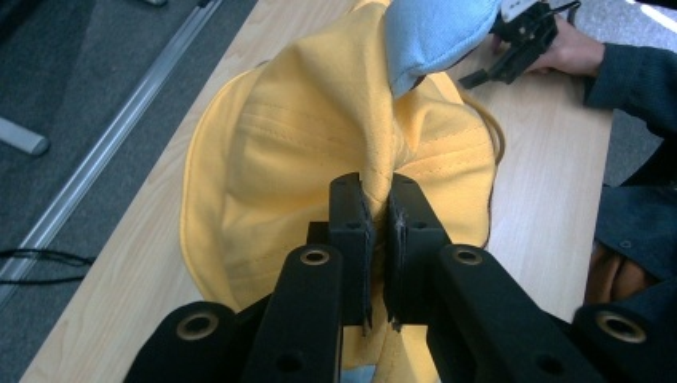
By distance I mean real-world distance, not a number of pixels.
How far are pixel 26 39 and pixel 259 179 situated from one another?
5.964ft

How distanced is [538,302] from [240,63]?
0.555 metres

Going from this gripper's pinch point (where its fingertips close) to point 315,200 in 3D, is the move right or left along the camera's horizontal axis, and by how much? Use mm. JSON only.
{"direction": "left", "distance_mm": 19}

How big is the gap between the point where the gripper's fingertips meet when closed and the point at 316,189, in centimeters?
3.9

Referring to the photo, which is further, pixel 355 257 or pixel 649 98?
pixel 649 98

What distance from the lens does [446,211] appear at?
137mm

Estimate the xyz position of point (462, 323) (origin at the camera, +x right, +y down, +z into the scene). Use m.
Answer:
(0.022, 0.023, 0.061)

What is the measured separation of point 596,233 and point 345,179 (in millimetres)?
542

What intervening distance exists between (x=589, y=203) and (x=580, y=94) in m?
0.177

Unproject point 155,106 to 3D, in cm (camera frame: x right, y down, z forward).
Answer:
(-66.9, -31.4, 126.2)

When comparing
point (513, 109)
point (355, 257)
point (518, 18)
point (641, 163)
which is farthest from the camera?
point (641, 163)

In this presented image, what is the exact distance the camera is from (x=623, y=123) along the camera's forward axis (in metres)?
1.235

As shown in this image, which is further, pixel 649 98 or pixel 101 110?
pixel 101 110

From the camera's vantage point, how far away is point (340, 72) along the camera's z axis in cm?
12.3

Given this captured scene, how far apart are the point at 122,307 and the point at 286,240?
41.2 centimetres

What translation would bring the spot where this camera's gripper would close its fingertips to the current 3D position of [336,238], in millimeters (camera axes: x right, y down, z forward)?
(-10, 3, -33)

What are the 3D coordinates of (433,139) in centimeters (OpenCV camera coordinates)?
(3.9, -2.2, 14.3)

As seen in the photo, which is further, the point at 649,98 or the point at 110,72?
the point at 110,72

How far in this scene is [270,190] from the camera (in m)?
0.158

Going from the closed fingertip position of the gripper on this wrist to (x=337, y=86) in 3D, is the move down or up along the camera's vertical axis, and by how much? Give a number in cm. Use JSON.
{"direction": "up", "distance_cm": 4.5}

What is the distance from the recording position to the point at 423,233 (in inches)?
3.13

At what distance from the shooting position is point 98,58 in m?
1.343

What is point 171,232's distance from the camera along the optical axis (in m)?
0.470

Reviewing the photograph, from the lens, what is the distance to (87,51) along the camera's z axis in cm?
135.4

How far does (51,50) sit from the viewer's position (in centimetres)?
135.8

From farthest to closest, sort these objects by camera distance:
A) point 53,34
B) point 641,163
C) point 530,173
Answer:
point 53,34 > point 641,163 > point 530,173

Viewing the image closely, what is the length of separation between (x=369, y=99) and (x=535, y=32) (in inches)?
18.20
